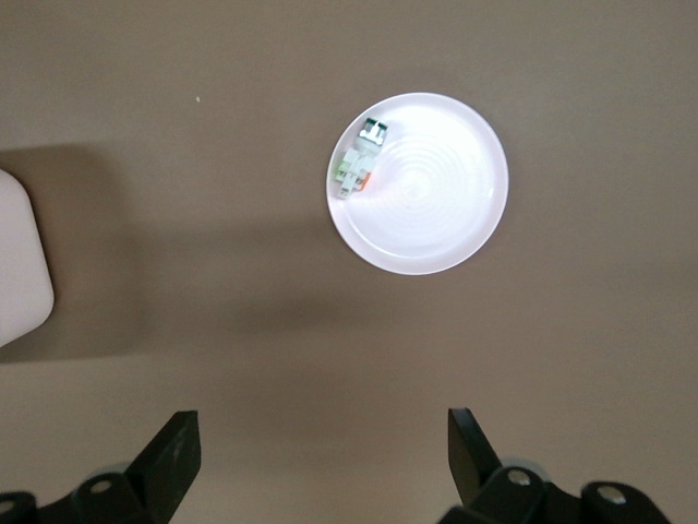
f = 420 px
the plate at (428, 210), width
[A] 18.5 cm
[B] 32.5 cm
A
From this vantage point, how far off is the plate at (428, 210)?
[A] 22.0 cm
[B] 92.4 cm
[C] 45.1 cm
C
